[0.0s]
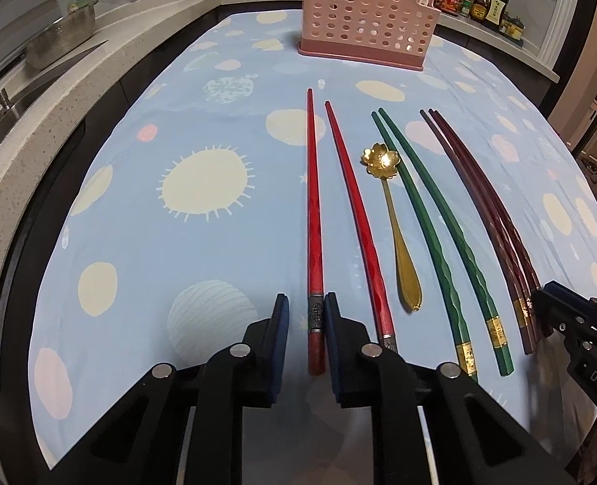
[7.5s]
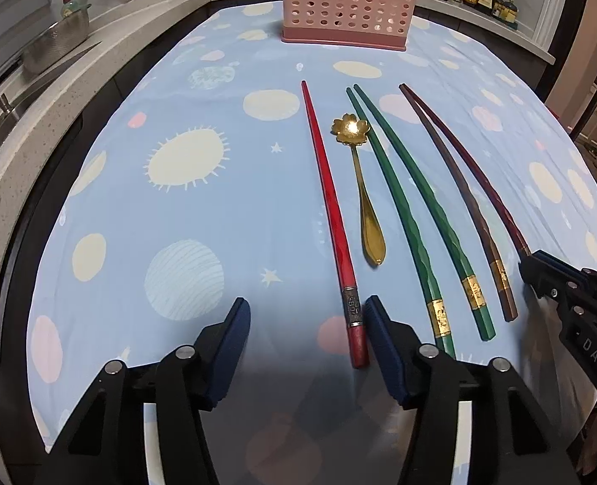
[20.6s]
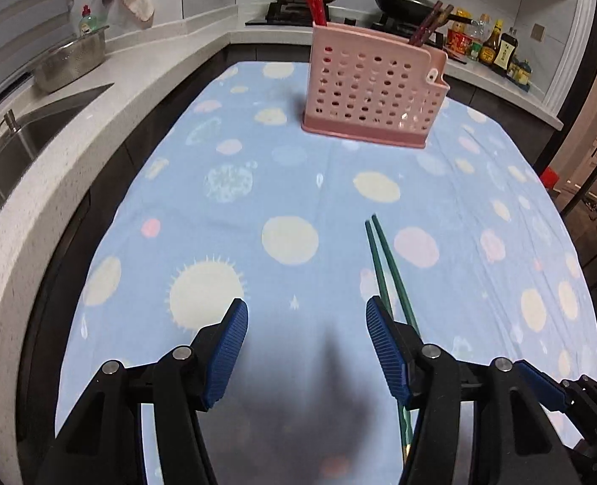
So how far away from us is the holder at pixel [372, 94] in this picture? 26.6 cm
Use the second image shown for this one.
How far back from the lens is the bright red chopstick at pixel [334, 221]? 14.3 cm
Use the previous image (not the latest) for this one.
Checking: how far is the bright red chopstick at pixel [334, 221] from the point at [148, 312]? 11.5 cm
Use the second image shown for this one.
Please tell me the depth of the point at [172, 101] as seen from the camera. 20.5 cm
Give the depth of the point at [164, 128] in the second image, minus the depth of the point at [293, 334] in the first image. 6.8 cm
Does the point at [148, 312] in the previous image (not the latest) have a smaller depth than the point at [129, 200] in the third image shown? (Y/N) Y
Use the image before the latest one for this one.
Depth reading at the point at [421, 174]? 16.0 cm
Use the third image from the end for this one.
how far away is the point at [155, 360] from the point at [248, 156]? 14.3 cm
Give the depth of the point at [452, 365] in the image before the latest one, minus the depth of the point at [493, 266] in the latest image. -15.7 cm
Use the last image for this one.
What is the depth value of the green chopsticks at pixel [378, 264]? 21.6 cm
